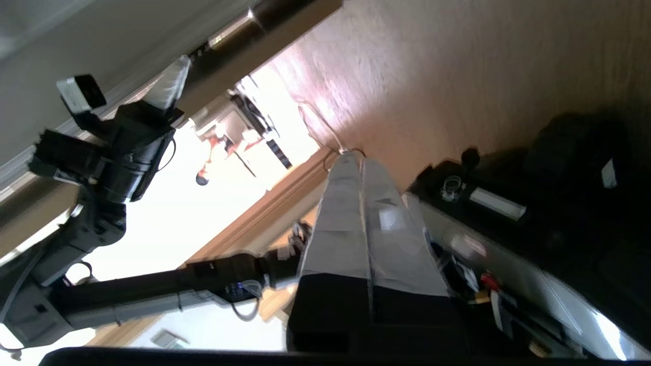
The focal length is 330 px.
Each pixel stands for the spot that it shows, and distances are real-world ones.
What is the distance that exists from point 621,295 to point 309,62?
1.092 metres

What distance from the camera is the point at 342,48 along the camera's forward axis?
91.2 cm

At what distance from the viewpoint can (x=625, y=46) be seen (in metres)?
0.371

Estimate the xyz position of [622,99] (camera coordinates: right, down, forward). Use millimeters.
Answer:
(374, -105, 412)

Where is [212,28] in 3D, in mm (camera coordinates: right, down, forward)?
(-203, -271, 572)

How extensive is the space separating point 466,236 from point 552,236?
3.77 inches

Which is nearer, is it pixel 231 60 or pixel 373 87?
pixel 231 60

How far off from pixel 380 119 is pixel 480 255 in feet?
2.225

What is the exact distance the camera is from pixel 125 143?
0.450 m

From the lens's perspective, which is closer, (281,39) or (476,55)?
(476,55)

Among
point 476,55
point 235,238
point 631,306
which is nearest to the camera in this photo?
point 631,306

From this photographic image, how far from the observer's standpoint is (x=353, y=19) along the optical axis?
2.529ft

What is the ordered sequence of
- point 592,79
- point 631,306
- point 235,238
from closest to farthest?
point 631,306, point 592,79, point 235,238

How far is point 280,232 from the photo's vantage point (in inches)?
70.23

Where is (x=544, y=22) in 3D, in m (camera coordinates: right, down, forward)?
(0.282, -0.209, 0.422)

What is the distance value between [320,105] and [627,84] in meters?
1.153

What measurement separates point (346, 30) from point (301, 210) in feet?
3.729

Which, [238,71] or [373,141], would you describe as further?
[373,141]

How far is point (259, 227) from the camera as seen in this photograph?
1751 millimetres

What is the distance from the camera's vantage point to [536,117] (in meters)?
0.540

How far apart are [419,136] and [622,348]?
674 mm

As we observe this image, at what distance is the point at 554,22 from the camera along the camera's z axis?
41.3 centimetres

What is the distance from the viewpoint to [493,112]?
61.0 cm
